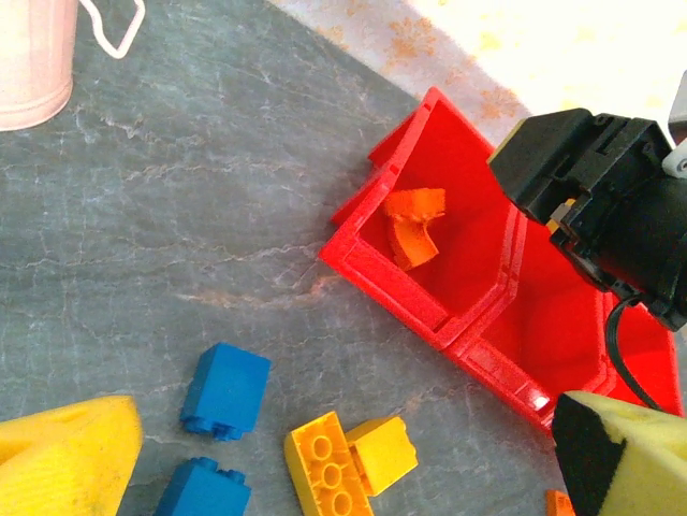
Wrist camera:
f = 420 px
**Question:** To list the small yellow block @ (384, 456) after the blue brick @ (225, 395) when naming things across the image from one edge to the other, which edge, left or right, do you begin at?
**Answer:** Left

**Question:** Should a planner that only sees the right half of the picture be able to grasp the blue brick @ (225, 395)?
**Answer:** No

